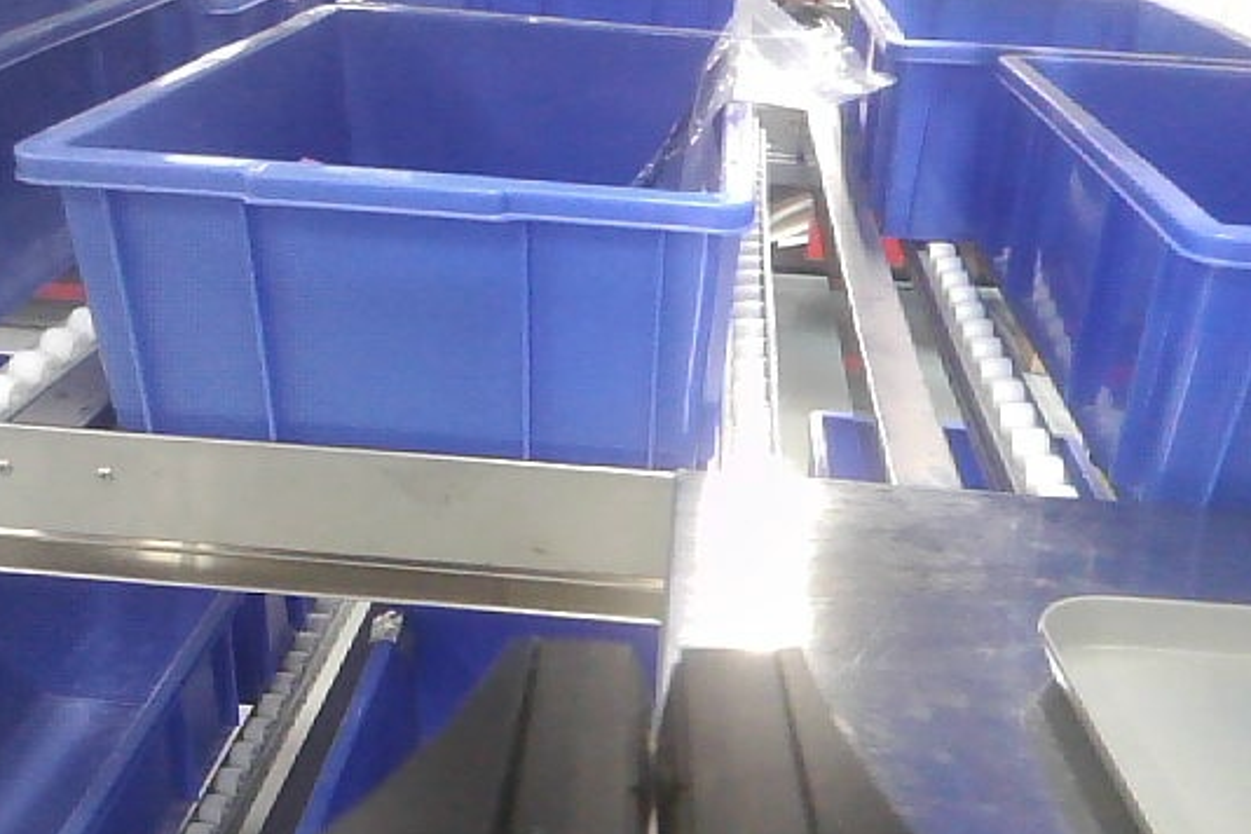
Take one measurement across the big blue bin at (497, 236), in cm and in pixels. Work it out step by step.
True size ≈ 31.3 cm
Edges: (69, 205), (733, 254)
Size in the image = √((733 - 69)² + (254 - 205)²) = 666 px
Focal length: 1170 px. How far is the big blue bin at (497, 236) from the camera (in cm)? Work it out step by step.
Depth = focal length · true size / size in the image = 1170 · 31.3 / 666 = 55.0 cm
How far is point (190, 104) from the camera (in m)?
0.692
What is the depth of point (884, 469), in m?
0.643
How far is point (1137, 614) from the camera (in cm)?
43.6
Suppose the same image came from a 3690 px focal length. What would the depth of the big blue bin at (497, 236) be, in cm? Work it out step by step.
Depth = focal length · true size / size in the image = 3690 · 31.3 / 666 = 173.4 cm
